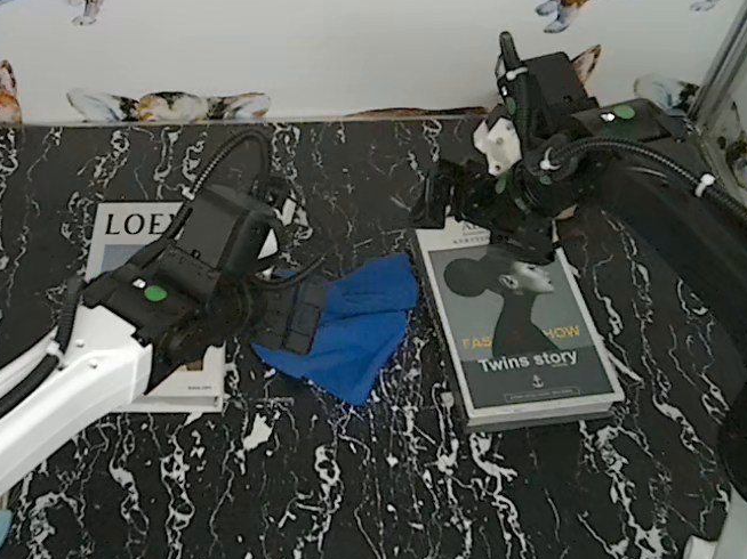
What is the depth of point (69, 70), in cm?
120.0
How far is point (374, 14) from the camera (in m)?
1.139
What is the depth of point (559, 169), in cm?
65.8
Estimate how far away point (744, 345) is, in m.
0.536
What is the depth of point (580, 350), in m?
0.957
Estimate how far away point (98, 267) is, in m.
1.038
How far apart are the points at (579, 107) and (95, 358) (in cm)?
44.6
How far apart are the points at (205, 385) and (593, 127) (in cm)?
49.6
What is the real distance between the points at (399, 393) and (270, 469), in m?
0.172
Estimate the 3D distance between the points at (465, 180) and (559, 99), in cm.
12.4
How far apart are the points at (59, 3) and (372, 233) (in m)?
0.510
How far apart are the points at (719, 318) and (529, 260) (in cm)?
27.5
